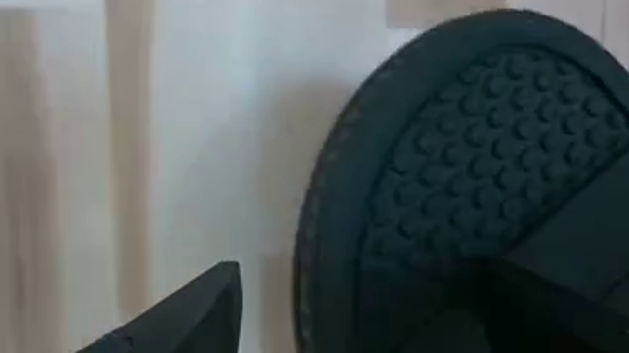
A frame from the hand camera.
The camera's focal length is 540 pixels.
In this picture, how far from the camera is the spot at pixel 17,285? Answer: 5.9 in.
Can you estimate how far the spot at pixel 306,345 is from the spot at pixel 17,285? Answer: 3.7 in.
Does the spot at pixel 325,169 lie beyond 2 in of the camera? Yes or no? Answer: Yes.
